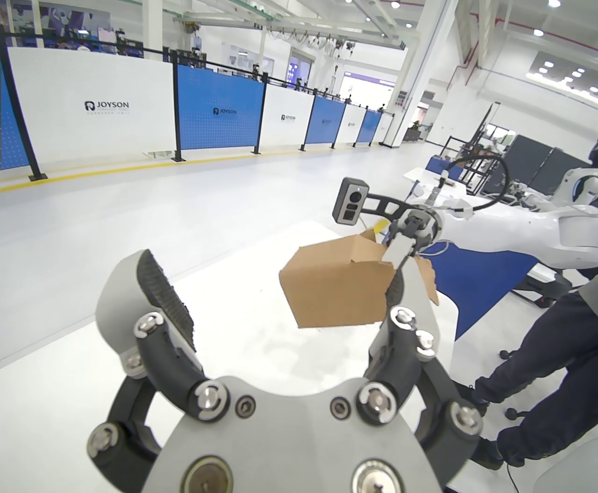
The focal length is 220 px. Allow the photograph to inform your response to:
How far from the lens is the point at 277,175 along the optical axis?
3.106m

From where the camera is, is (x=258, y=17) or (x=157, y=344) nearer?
(x=157, y=344)

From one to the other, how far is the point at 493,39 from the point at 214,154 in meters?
7.678

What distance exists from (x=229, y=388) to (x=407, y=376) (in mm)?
54

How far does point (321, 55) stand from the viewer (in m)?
5.778

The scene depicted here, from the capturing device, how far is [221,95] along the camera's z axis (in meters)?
2.761

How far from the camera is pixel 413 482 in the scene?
0.046 m

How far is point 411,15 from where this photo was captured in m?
5.044

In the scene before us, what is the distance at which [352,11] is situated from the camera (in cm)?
533.5

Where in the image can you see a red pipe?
(517, 25)

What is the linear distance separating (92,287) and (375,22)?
724.1 cm

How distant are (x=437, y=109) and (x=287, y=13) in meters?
4.922

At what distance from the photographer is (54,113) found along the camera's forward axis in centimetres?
169.6

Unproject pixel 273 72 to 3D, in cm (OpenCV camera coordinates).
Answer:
(-48.4, -491.7, 593.4)

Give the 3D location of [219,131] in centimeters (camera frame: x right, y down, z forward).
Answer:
(-96.8, -164.2, 300.6)

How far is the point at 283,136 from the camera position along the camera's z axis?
155.16 inches

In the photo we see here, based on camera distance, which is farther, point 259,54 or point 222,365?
point 259,54

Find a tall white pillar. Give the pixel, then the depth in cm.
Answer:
(416,70), 526.3 cm

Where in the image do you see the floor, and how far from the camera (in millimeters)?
(140,224), 1667 millimeters

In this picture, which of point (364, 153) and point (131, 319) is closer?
point (131, 319)
